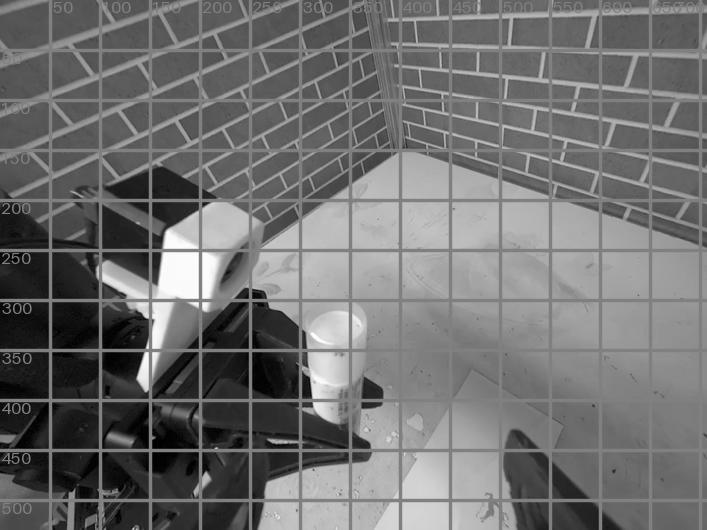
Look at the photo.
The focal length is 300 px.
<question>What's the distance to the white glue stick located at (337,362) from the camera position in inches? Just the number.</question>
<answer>4.7</answer>
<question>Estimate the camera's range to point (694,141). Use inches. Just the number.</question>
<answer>14.3</answer>
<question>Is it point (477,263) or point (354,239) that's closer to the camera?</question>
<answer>point (477,263)</answer>
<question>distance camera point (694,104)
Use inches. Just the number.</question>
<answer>13.7</answer>
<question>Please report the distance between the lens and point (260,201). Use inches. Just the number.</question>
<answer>27.8</answer>
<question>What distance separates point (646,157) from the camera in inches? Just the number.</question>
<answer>16.3</answer>
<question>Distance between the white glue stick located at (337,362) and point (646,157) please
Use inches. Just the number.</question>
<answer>22.4</answer>
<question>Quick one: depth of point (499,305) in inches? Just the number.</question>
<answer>16.7</answer>
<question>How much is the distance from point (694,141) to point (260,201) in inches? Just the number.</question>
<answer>29.3</answer>
